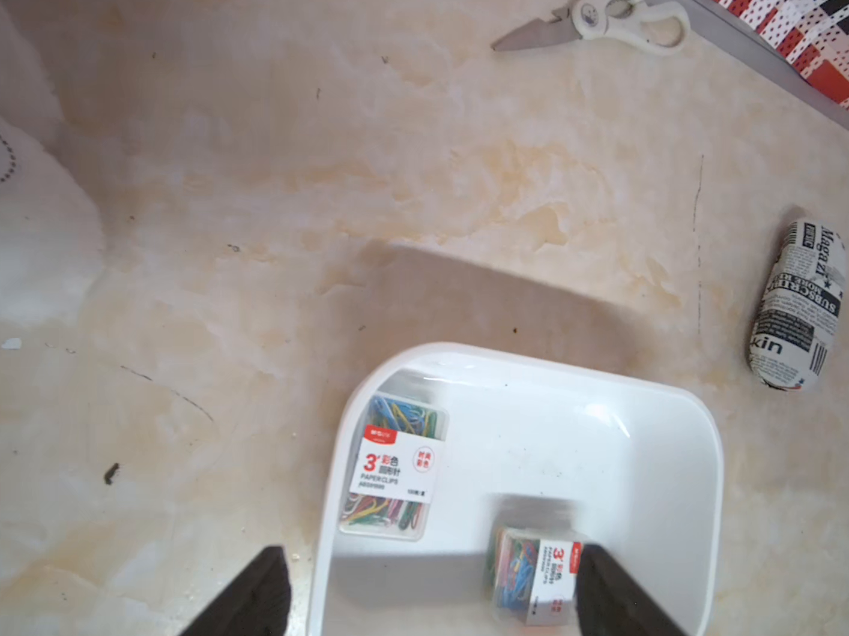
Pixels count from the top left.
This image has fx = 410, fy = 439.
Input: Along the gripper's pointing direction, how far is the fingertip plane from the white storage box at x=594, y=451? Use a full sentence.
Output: To be level with the white storage box at x=594, y=451, the gripper must still advance 0.165 m.
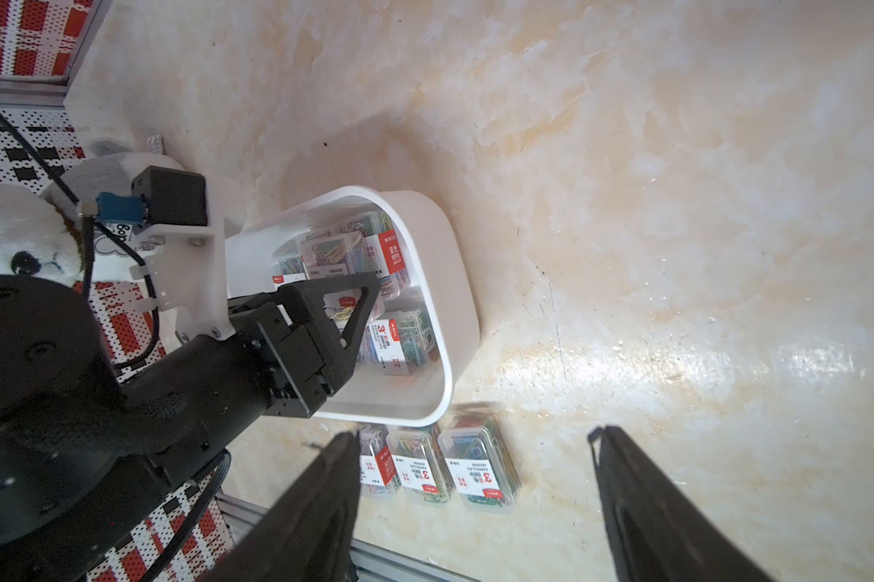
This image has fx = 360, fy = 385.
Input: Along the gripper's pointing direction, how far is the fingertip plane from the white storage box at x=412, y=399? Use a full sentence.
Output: To be level with the white storage box at x=412, y=399, the gripper must still advance 0.144 m.
